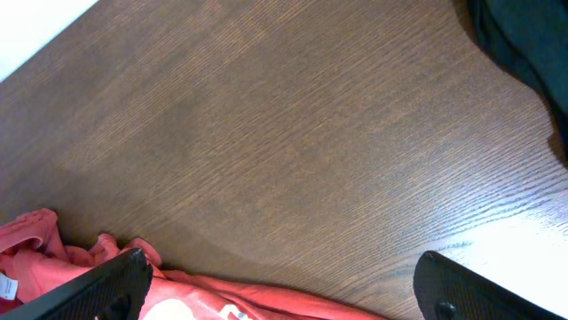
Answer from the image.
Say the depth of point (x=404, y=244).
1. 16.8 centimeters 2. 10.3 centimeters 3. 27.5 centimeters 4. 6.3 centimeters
3. 27.5 centimeters
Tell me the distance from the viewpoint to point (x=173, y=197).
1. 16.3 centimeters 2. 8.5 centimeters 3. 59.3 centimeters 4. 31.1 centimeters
4. 31.1 centimeters
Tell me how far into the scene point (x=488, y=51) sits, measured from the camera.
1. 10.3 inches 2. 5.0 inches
1. 10.3 inches
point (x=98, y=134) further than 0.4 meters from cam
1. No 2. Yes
1. No
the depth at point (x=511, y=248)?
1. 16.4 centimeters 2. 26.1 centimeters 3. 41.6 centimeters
2. 26.1 centimeters
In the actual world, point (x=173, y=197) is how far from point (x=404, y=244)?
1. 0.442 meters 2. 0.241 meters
2. 0.241 meters
